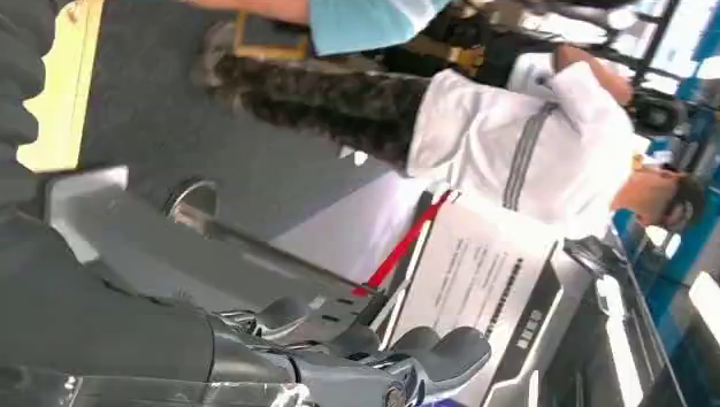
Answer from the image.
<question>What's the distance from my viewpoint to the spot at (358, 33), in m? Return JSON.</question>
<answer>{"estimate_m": 0.757}</answer>
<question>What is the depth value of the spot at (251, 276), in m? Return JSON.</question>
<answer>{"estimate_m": 1.303}</answer>
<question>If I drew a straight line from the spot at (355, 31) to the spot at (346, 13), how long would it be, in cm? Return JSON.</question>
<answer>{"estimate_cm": 3.0}</answer>
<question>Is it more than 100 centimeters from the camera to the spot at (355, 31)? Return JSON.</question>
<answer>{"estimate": false}</answer>
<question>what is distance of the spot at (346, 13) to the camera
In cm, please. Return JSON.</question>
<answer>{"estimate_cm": 73.9}</answer>
